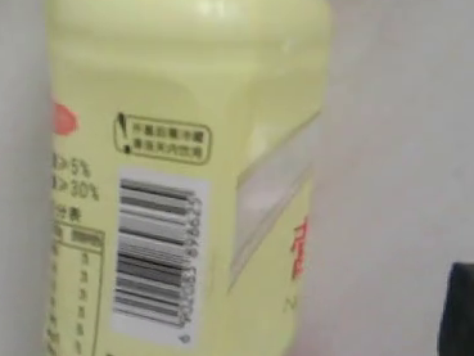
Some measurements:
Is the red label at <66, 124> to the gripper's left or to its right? Left.
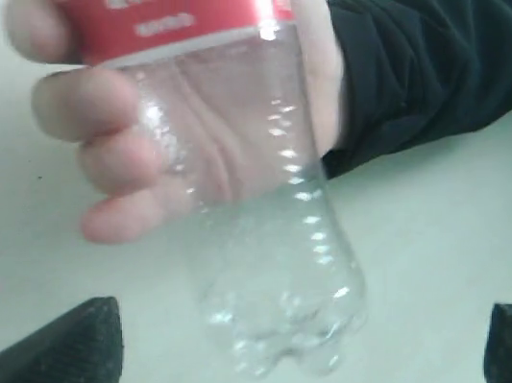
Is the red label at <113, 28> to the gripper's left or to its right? Left.
